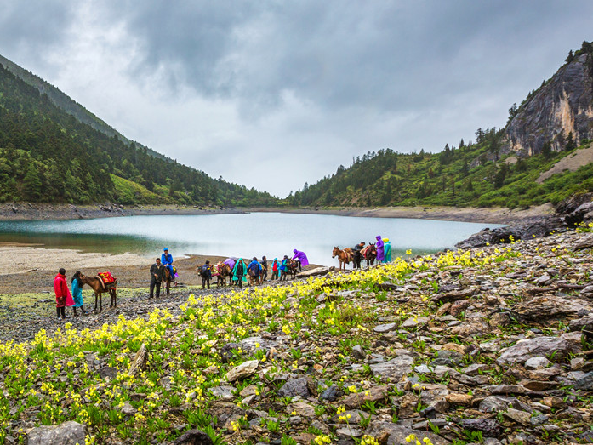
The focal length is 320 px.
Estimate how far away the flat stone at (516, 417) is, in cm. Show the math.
Opposite edges: (504, 412), (530, 421)
Physical size ≈ 36.6 cm
Size in the image = sqrt((530 - 504)^2 + (421 - 412)^2) = 28 px
Distance = focal length * physical size / size in the image = 320 * 36.6 / 28 = 418.3 cm
